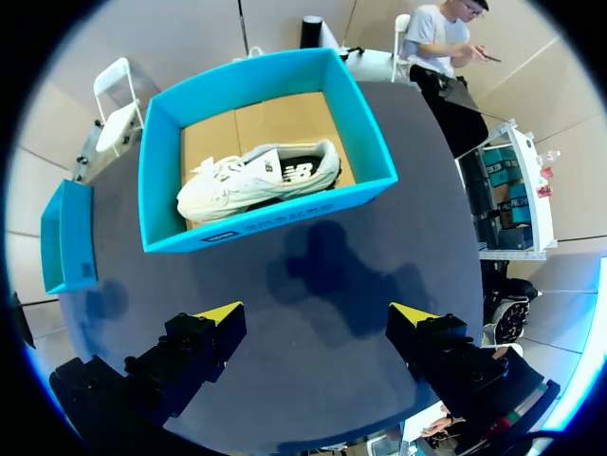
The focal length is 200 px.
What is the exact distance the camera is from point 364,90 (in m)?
0.415

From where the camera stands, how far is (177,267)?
0.337 meters

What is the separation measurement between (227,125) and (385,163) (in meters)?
0.343

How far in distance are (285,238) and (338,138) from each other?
23.6 centimetres

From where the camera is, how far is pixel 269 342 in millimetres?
347

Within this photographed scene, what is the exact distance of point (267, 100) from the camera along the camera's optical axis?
37.6 centimetres

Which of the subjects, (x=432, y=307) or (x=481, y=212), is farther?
(x=481, y=212)

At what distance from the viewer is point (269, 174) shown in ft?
0.861

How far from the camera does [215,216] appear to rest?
29.5 centimetres

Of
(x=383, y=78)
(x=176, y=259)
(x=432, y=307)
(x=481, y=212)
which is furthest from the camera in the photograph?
(x=383, y=78)

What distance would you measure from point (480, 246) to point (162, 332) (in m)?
1.741

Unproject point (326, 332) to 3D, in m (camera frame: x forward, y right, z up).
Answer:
(0.361, 0.019, -0.194)

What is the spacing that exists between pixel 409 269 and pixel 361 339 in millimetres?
178

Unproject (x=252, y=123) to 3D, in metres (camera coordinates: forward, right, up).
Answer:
(0.370, -0.139, 0.240)

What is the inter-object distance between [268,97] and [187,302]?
48.1 cm

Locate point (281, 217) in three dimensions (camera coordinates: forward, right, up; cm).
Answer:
(28.1, -5.1, 2.4)

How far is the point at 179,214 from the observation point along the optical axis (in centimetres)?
32.6

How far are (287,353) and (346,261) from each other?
223mm

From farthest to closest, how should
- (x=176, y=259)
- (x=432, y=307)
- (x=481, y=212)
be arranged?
(x=481, y=212)
(x=432, y=307)
(x=176, y=259)

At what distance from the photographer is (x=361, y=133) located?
0.293 metres

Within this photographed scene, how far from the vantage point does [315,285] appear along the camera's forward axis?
1.198 ft

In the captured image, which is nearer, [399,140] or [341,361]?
[341,361]
